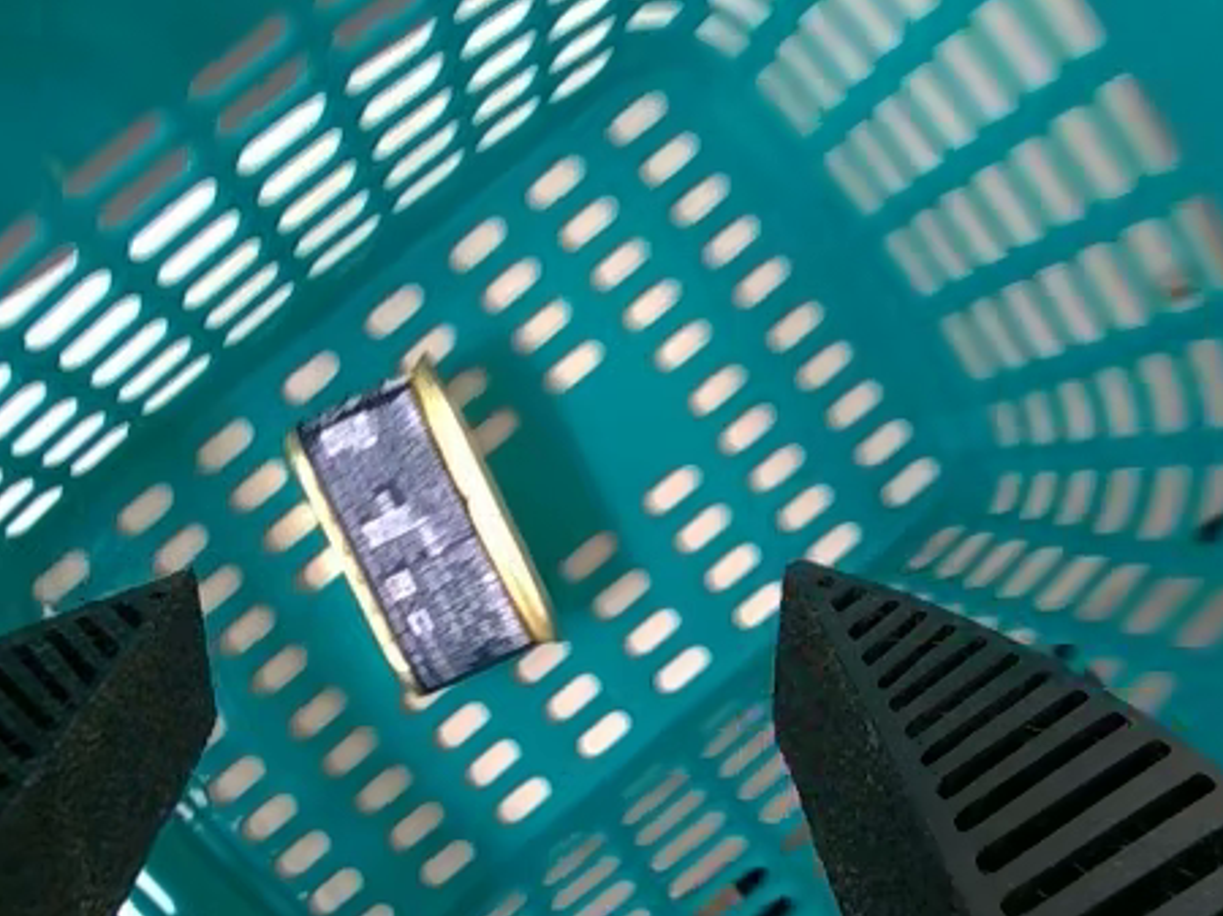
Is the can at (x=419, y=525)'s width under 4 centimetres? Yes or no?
No.
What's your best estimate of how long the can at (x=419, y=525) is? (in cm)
9
